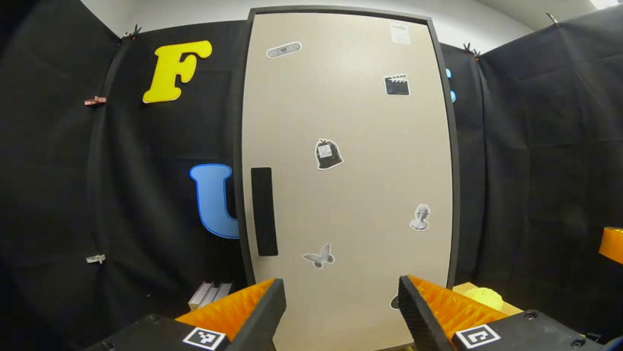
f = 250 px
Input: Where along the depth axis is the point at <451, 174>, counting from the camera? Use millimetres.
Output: Around 378 mm
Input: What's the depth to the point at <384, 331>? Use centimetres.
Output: Around 38.9 cm
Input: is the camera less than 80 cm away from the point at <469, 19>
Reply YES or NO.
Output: NO
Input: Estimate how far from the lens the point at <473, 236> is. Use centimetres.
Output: Around 99.1 cm
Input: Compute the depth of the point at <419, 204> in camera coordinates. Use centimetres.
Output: Around 38.2 cm
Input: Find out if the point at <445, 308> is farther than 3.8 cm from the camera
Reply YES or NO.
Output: YES
